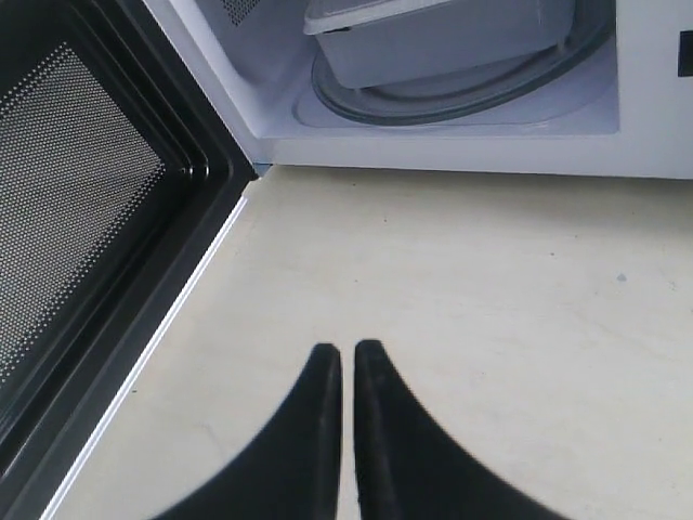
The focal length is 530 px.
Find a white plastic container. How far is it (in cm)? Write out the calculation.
Location: (376, 42)
Edge pixels: (319, 44), (556, 44)
Size in the image = 556 - 319 = 237 px
Actual size: about 16.1 cm
Distance from the camera = focal length * actual size / size in the image = 530 * 16.1 / 237 = 36.0 cm
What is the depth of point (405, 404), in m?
0.09
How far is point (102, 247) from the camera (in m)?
0.38
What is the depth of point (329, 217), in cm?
43.2
